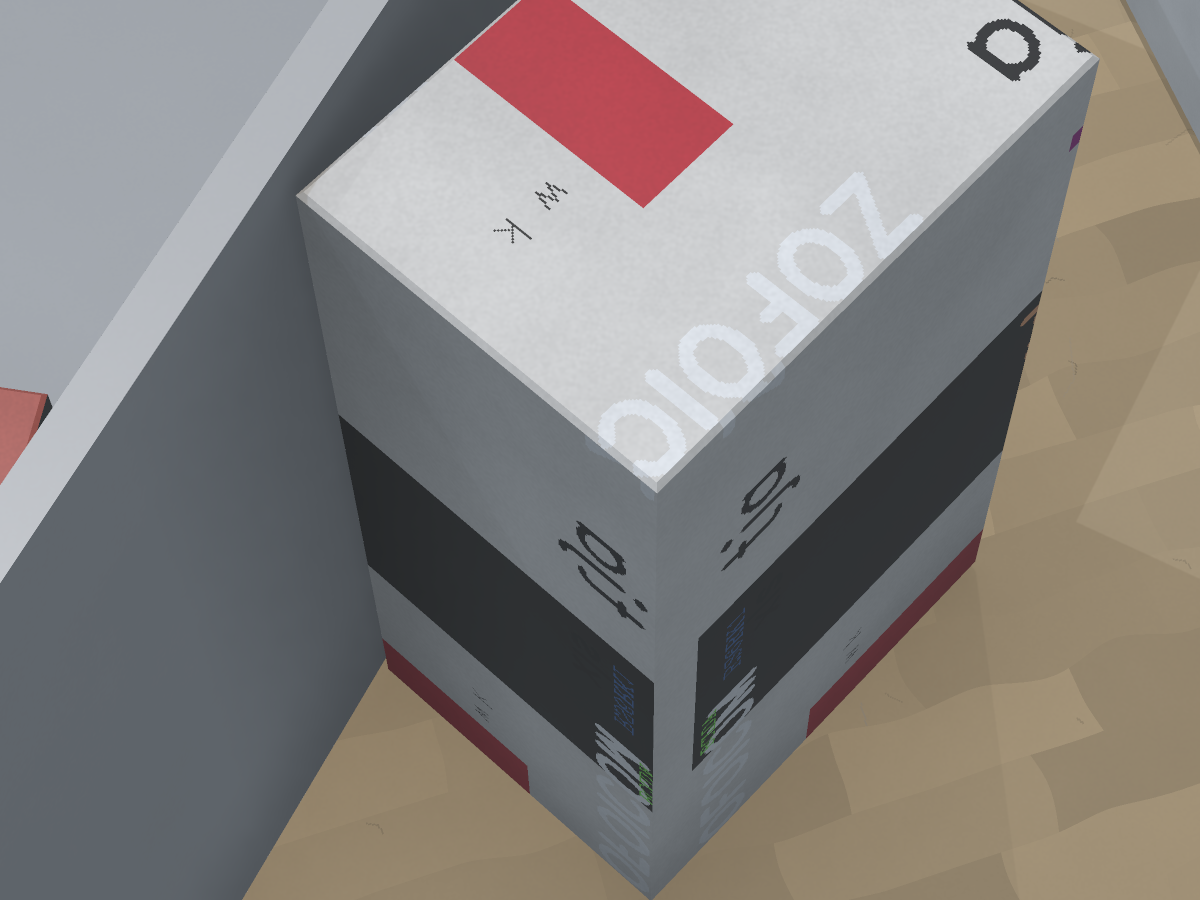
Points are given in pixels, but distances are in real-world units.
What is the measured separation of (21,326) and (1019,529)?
7.62 inches

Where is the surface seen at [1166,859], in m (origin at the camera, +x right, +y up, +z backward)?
(0.099, -0.072, -0.515)

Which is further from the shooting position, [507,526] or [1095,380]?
[1095,380]

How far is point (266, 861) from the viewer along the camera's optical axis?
51.7 cm

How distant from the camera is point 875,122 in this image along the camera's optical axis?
0.39 meters

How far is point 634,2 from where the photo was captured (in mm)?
400

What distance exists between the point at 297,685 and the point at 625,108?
0.460ft

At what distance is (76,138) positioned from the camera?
1.909 feet

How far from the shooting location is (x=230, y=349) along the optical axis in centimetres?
39.4

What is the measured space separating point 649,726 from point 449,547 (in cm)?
4.2

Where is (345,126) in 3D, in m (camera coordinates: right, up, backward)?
(-0.035, 0.044, -0.398)

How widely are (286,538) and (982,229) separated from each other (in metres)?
0.12

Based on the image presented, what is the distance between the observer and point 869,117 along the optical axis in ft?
1.28

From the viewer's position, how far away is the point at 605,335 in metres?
0.38

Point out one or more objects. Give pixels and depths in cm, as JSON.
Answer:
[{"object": "box", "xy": [685, 371], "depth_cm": 37.4}]

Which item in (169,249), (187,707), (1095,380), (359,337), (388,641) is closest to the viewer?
(169,249)

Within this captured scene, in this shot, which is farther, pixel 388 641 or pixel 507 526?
pixel 388 641

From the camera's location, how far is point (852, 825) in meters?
0.52
